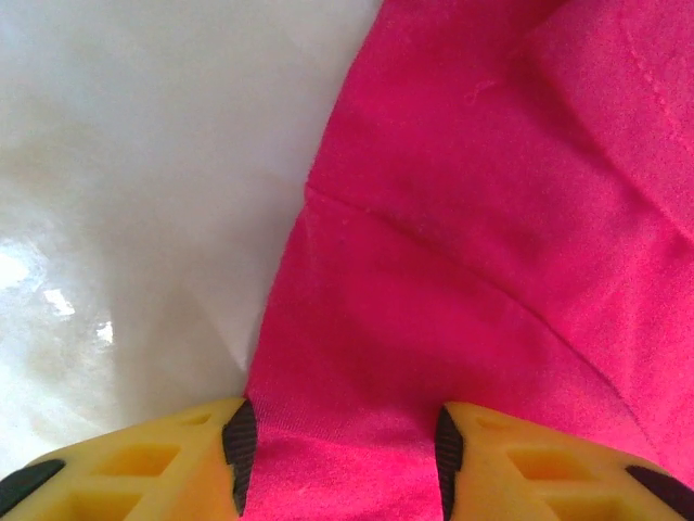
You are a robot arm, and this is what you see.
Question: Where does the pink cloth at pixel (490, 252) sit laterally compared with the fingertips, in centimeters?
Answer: Right 3.2 cm.

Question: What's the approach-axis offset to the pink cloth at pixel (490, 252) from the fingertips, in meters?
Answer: 0.015 m.

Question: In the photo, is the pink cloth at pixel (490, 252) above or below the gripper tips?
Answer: Above.

